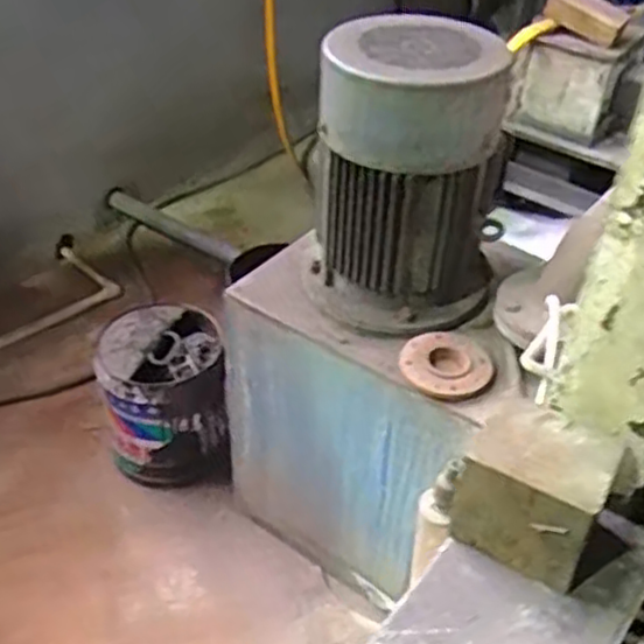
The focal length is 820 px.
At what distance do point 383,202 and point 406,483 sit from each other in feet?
1.534

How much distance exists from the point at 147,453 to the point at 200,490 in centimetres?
14.1

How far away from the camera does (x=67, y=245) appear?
2.355 meters

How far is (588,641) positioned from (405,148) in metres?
0.635

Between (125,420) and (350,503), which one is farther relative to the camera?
(125,420)

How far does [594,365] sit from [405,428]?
0.678 meters

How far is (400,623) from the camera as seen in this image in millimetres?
572

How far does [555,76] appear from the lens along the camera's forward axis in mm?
1595

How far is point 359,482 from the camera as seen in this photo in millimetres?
1413

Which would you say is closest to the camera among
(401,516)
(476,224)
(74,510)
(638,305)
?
(638,305)

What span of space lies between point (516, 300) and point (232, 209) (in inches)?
60.74

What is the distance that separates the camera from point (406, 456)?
4.203ft

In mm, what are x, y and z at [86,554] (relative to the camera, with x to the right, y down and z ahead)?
(-521, 516, 1785)

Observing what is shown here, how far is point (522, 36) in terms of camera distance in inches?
61.82

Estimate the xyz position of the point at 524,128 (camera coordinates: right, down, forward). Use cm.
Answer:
(40.6, -38.7, 166.2)

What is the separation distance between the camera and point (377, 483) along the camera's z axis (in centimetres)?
137.3

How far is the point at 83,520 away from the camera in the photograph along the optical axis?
179.9cm

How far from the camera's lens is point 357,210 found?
1.157 meters

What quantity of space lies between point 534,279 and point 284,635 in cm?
83.7

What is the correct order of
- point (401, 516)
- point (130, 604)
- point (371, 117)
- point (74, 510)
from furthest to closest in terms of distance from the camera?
point (74, 510), point (130, 604), point (401, 516), point (371, 117)

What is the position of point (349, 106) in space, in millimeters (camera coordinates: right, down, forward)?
(35, -274, 1055)

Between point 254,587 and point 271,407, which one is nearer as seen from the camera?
point 271,407
